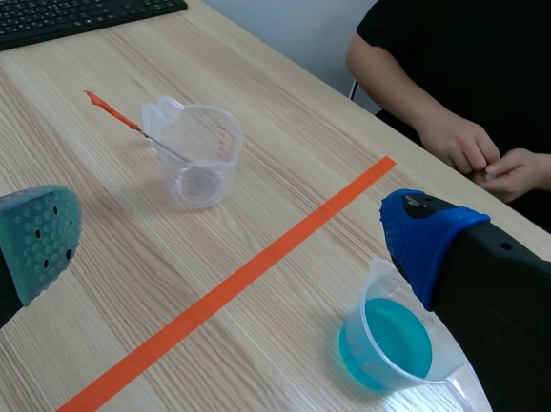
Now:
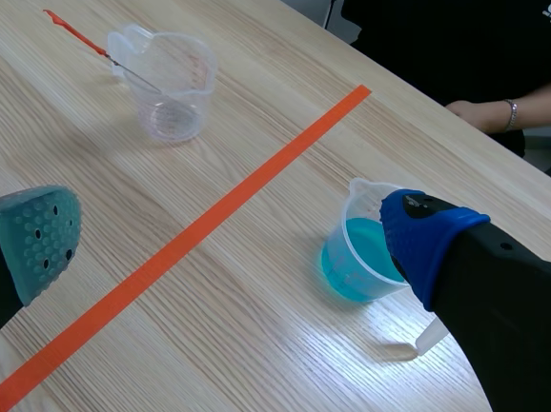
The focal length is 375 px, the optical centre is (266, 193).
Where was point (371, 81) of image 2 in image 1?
[396, 153]
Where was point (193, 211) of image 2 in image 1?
[209, 280]
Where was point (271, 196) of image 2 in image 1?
[290, 268]
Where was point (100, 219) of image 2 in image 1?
[117, 283]
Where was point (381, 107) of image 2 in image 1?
[406, 179]
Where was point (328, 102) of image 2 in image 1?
[352, 172]
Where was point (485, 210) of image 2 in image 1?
hidden
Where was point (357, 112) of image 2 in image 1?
[381, 184]
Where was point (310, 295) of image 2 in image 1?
[325, 379]
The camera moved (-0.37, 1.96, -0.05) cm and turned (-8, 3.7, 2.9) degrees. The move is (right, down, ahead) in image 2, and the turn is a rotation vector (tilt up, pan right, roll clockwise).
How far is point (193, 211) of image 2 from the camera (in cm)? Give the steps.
Same point in image 1: (209, 280)
Lens distortion: small
With the camera's turn undone = (209, 280) rotated by (8, -3.7, -2.9) degrees = (189, 230)
Parallax in y = 230 - 211 = 19 px
Pixels from centre = 230 - 193 = 37 px
Depth = (focal length * move down - pixels from centre * move ahead) / parallax = (375 * 1.96 - 37 * (-0.05)) / 19 = (735 - (-1.85)) / 19 = 736.85 / 19 = 38.8 cm
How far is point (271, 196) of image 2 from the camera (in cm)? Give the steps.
Same point in image 1: (290, 268)
Lens distortion: small
With the camera's turn undone = (290, 268) rotated by (8, -3.7, -2.9) degrees = (268, 214)
Parallax in y = 214 - 196 = 18 px
Pixels from centre = 214 - 193 = 21 px
Depth = (focal length * move down - pixels from centre * move ahead) / parallax = (375 * 1.96 - 21 * (-0.05)) / 18 = (735 - (-1.05)) / 18 = 736.05 / 18 = 40.9 cm
